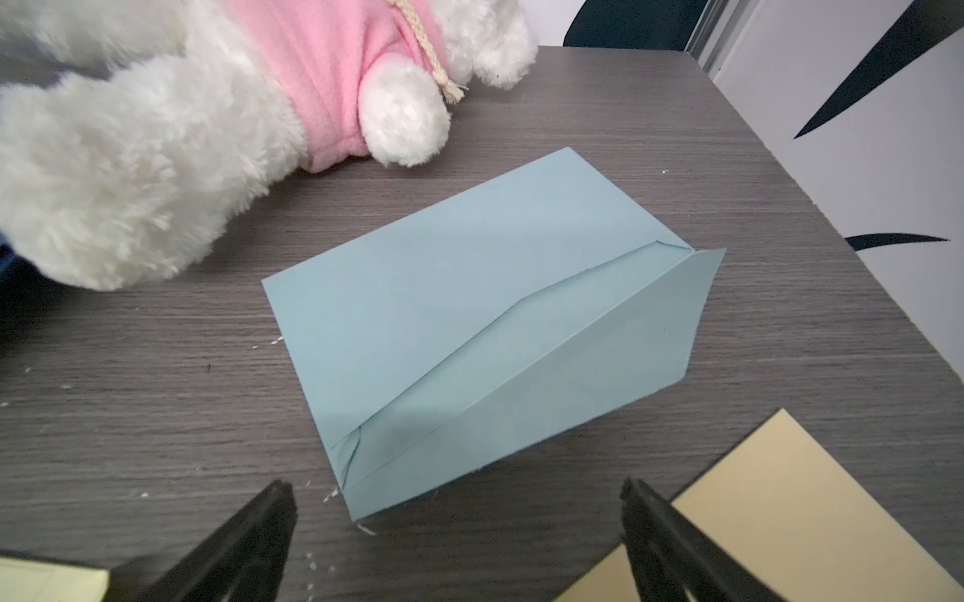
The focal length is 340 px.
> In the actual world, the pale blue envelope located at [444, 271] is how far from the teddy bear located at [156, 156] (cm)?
Roughly 12.0 centimetres.
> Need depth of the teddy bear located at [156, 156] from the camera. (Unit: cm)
Roughly 12.0 centimetres.
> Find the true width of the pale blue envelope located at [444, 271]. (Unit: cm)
Roughly 13.8 centimetres.
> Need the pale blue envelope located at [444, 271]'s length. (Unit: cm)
Roughly 21.9 centimetres.
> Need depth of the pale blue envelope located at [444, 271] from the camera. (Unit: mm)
Roughly 180 millimetres.
